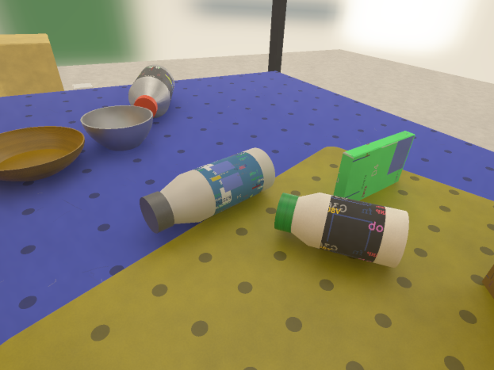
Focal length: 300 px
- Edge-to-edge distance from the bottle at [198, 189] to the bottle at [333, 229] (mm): 31
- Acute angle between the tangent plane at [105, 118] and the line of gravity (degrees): 21
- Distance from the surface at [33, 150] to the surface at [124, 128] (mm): 110
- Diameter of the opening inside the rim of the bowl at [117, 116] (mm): 78
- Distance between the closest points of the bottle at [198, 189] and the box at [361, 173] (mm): 56
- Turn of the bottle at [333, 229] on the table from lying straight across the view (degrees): 20
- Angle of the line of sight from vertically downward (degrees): 57
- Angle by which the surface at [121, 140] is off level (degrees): 63
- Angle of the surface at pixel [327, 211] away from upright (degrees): 57
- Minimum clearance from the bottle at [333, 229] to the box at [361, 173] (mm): 28
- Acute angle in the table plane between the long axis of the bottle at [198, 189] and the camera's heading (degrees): 47
